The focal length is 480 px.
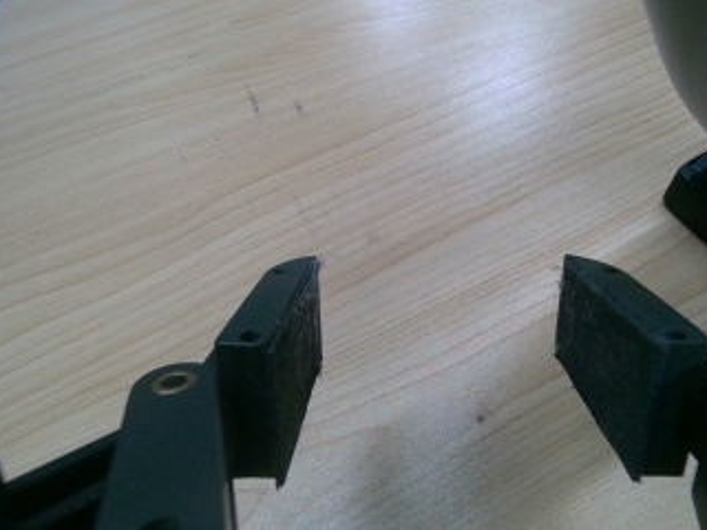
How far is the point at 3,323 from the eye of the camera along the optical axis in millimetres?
203

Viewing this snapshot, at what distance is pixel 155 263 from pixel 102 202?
0.183 ft

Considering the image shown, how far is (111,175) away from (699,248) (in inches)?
10.28

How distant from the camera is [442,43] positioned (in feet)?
0.877

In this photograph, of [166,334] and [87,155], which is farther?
[87,155]

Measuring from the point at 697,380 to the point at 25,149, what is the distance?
1.052 ft

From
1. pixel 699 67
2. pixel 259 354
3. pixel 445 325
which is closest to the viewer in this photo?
pixel 259 354

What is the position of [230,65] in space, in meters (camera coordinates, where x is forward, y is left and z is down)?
(0.292, 0.073, -0.119)

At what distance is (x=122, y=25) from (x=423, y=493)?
0.365m

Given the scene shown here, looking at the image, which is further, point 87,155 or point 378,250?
point 87,155

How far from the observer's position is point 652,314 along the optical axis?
75 millimetres

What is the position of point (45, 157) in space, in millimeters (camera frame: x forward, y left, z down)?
(267, 163, -57)

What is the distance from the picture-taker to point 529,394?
0.144m

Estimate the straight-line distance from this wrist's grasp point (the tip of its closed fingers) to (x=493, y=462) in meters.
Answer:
0.059

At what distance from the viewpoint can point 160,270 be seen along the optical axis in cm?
20.4

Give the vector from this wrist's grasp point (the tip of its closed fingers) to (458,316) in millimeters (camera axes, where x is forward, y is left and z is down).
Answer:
(52, -18, 11)

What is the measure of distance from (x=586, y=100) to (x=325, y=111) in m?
0.128

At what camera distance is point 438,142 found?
0.718 ft

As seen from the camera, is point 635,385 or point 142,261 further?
point 142,261

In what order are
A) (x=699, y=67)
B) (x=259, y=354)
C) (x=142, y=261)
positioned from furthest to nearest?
(x=142, y=261), (x=699, y=67), (x=259, y=354)

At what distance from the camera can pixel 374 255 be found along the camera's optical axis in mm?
187

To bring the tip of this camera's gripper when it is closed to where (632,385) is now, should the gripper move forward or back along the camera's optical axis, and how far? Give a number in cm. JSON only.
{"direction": "back", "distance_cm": 3.7}

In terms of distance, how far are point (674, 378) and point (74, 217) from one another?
24.7cm

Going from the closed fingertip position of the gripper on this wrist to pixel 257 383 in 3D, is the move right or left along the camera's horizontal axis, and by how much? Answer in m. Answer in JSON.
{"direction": "left", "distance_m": 0.033}

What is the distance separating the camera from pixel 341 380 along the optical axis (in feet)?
0.522

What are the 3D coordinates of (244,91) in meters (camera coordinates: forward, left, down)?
(0.272, 0.060, -0.097)

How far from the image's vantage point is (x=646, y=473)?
0.240 feet
